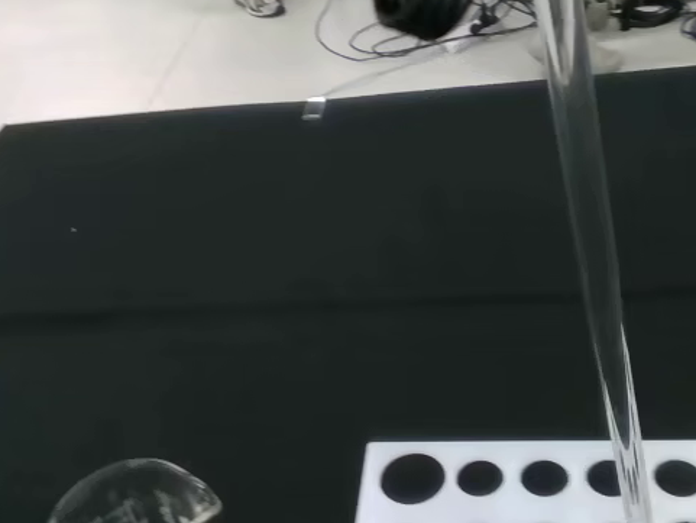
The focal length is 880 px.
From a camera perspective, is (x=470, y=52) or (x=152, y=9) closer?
(x=470, y=52)

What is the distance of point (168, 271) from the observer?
71.2 cm

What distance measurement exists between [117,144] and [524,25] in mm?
2295

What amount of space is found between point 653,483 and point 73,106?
269.2 centimetres

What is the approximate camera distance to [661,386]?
0.539 metres

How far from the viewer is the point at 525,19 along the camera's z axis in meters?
2.966

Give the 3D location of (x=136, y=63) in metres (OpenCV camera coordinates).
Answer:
(-0.716, -0.675, 3.041)

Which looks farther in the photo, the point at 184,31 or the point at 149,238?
the point at 184,31

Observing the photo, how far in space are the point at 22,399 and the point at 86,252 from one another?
167 millimetres

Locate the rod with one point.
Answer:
(593, 252)

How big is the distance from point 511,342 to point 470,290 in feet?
0.206

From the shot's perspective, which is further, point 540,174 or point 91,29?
point 91,29

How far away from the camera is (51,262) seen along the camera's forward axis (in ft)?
2.446

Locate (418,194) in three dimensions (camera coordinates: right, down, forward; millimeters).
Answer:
(60, -57, 746)

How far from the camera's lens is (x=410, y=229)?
2.322 feet

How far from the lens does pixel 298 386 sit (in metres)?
0.586

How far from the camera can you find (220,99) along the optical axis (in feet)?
9.011

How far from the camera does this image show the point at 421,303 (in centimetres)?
63.3
